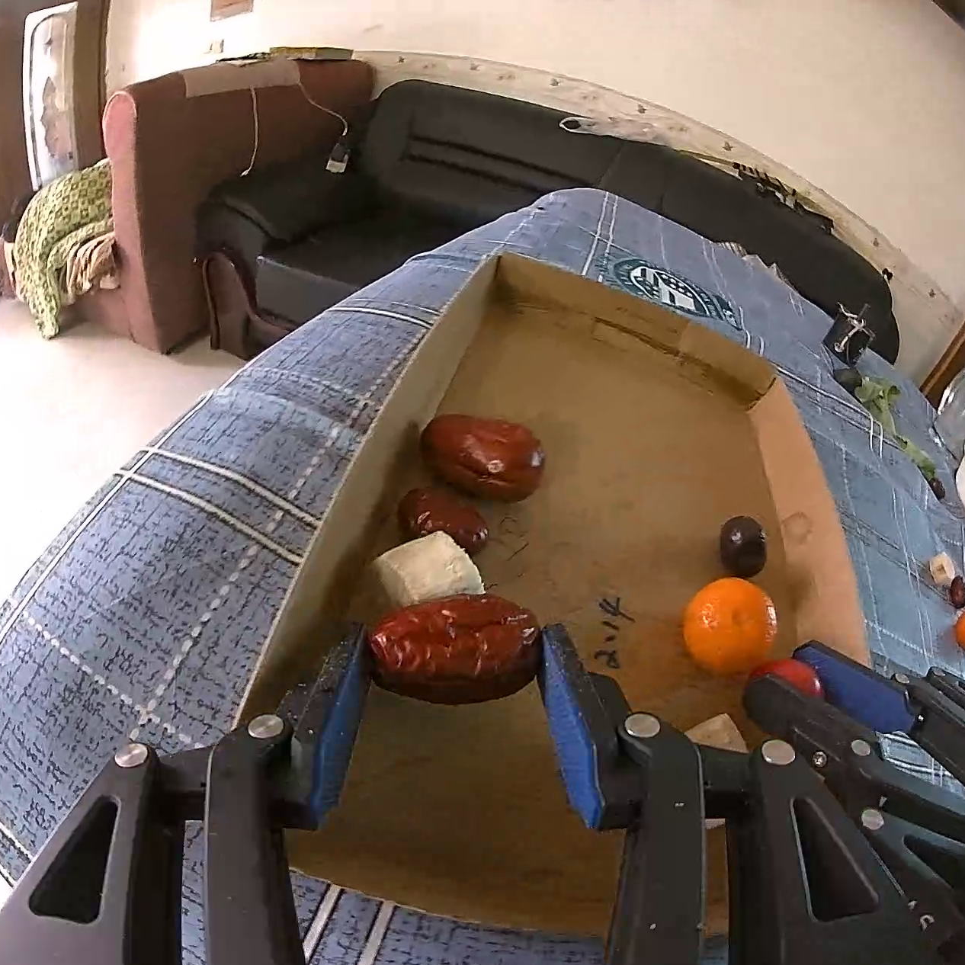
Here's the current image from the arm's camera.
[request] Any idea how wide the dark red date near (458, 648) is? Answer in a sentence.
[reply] The real-world width of the dark red date near (458, 648) is close to 26 mm.
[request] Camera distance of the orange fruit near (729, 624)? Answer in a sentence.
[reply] From the viewpoint of this photo, the orange fruit near (729, 624) is 134 mm away.
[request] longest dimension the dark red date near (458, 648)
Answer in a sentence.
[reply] Based on the photo, the length of the dark red date near (458, 648) is estimated at 39 mm.
